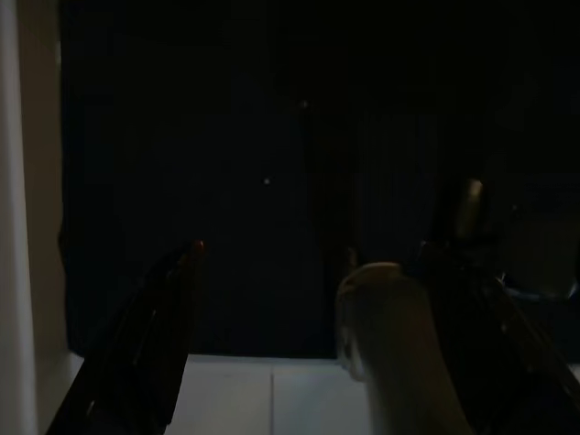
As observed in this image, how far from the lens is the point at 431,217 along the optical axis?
1.897 ft

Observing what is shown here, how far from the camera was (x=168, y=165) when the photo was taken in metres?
0.548

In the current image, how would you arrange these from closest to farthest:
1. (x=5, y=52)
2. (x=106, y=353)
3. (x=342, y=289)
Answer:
1. (x=106, y=353)
2. (x=342, y=289)
3. (x=5, y=52)

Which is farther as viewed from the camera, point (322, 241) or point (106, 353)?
point (322, 241)

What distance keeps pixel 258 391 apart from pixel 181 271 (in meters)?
0.602

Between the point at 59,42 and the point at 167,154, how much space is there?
0.217 metres

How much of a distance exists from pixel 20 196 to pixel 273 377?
0.487m

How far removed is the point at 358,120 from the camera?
55.9 centimetres

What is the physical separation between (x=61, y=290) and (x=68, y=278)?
3.7 centimetres

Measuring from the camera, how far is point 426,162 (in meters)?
0.571

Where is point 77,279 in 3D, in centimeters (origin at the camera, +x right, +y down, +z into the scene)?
(-32.7, 9.6, 55.6)

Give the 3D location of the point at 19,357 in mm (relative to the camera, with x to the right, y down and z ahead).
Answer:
(-409, 212, 546)

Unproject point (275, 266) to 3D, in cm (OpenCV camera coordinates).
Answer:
(-2.3, 7.8, 57.7)

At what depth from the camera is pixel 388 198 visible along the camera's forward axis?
1.874ft

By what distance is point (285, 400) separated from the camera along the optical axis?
62.6cm

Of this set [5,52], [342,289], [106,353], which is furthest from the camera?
[5,52]

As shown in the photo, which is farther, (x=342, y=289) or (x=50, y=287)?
(x=50, y=287)

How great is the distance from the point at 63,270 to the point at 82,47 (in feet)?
1.105

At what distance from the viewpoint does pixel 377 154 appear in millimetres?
565

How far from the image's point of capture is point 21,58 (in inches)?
20.00

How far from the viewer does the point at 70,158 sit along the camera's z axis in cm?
53.2

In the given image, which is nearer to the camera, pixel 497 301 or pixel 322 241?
pixel 497 301

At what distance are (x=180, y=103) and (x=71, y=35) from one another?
17.8 centimetres
